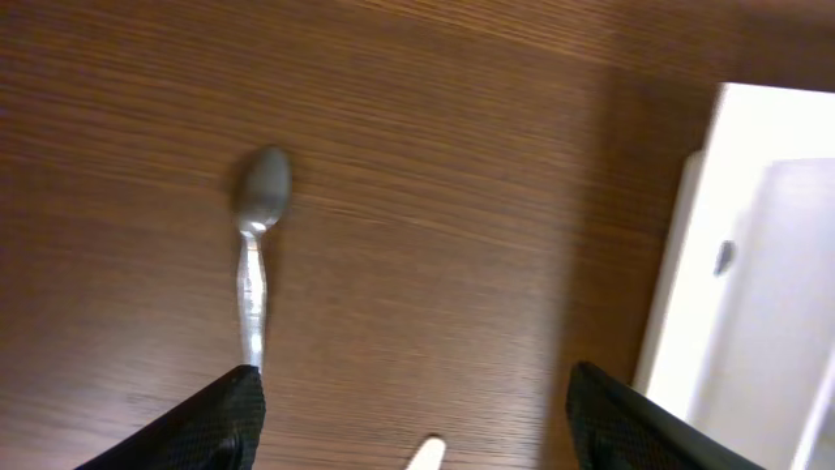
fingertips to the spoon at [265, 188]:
149 mm
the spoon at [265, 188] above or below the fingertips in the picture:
above
